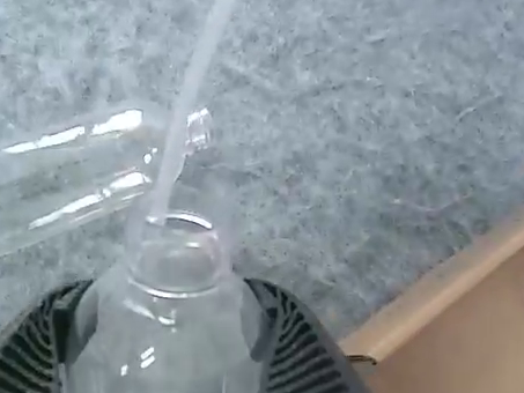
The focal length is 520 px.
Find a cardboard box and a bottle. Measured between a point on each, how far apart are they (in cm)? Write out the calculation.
Cardboard box: at (460, 348), depth ≈ 22.7 cm
Bottle: at (10, 195), depth ≈ 22.7 cm
Offset in the image plane ≈ 20.6 cm
Depth offset = 22.7 − 22.7 = 0.0 cm
Straight-line distance = √(offset in the image plane² + depth offset²) = √(20.6² + 0.0²) = 20.6 cm
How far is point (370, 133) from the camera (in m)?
0.260
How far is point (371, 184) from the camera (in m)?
0.252
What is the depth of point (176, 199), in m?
0.232
